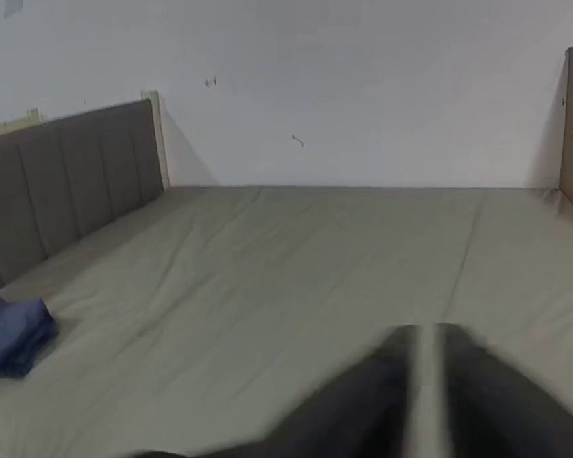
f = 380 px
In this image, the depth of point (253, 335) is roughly 63.0 cm.
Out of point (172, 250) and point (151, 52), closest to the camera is point (172, 250).
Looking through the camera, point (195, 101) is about 140.1 cm away.
